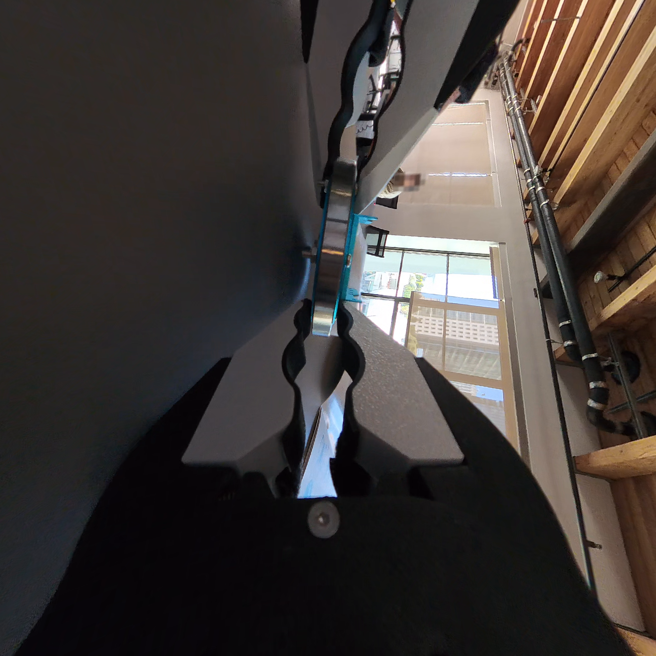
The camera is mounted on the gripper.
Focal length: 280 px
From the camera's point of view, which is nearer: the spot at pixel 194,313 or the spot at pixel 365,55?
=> Pretty sure it's the spot at pixel 194,313.
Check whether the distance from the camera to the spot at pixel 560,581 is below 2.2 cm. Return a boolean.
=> false
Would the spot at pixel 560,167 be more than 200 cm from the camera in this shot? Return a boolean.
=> true
